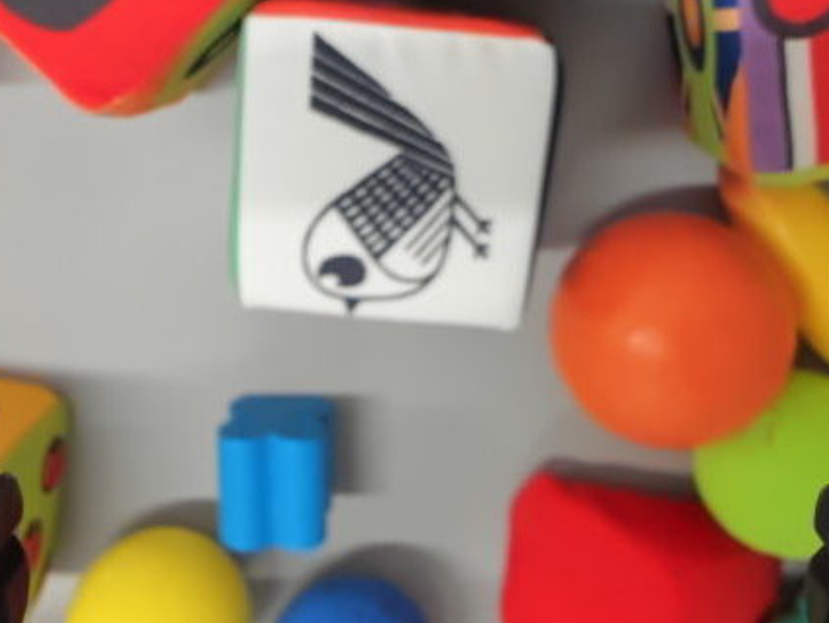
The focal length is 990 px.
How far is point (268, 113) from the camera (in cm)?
25.0
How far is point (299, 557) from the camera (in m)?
0.373
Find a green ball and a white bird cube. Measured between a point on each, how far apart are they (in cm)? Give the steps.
Green ball: at (763, 476), depth ≈ 30.5 cm
White bird cube: at (397, 122), depth ≈ 25.0 cm
Difference in the image plane ≈ 14.9 cm
Depth difference = 30.5 - 25.0 = 5.5 cm
Straight-line distance = sqrt(difference in the image plane^2 + depth difference^2) = sqrt(14.9^2 + 5.5^2) = 15.9 cm
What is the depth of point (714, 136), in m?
0.275
